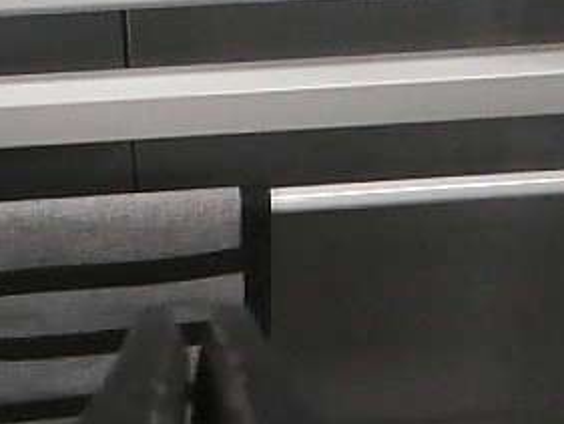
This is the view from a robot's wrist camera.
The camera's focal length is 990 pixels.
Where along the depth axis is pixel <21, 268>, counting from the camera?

That's 37.9 centimetres.

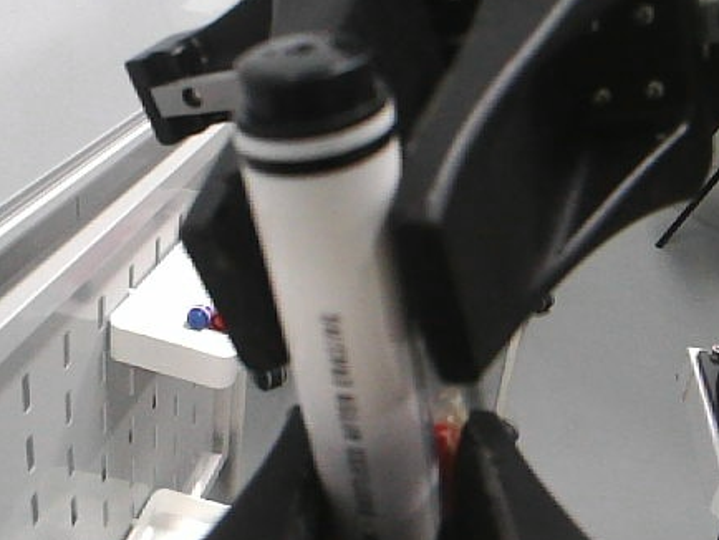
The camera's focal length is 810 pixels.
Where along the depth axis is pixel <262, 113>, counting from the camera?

That's 7.5 centimetres.

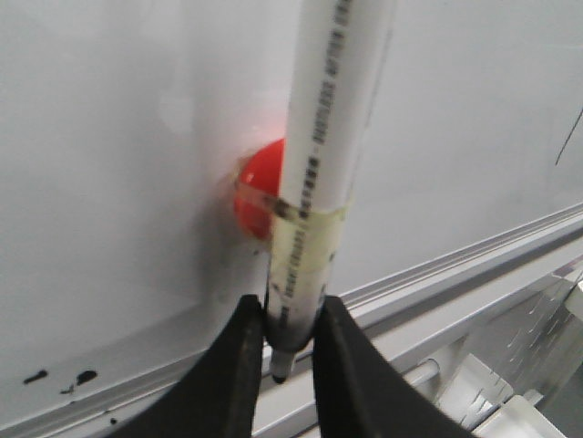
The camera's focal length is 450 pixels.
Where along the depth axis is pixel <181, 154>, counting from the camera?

That's 9.1 centimetres.

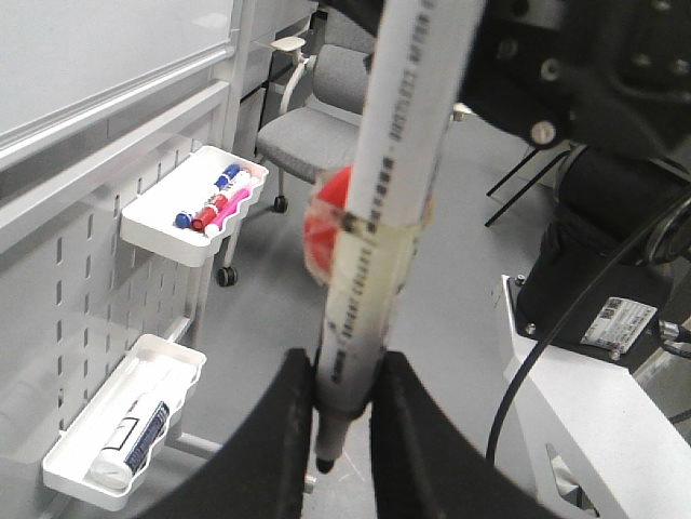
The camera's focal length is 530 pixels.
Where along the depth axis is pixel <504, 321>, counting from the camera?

That's 45.6 centimetres.

